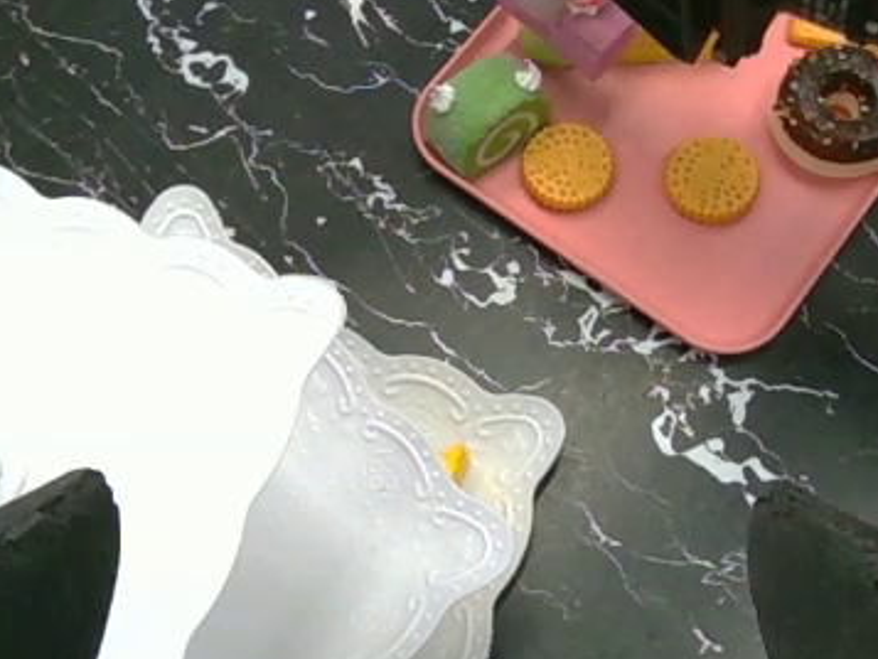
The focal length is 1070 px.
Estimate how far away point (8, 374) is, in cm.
27.0
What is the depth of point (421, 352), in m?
0.534
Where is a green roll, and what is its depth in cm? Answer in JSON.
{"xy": [485, 114], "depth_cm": 51.9}
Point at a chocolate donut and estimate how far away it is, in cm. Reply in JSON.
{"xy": [844, 104], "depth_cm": 54.1}
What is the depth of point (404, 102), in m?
0.575
